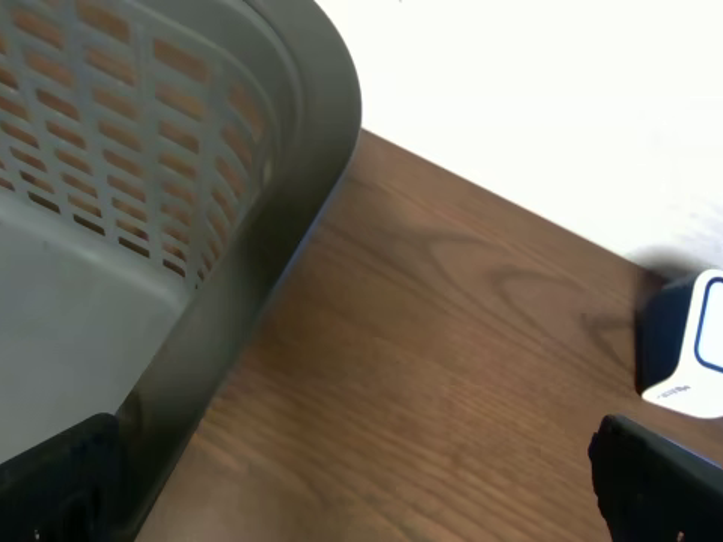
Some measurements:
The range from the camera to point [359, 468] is 0.38m.
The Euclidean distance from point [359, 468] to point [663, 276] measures 0.41m.
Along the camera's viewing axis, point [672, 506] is 0.07m out.
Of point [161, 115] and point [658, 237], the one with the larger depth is point [658, 237].
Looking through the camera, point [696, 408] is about 0.47m away.
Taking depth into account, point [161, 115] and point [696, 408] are 0.52m apart.
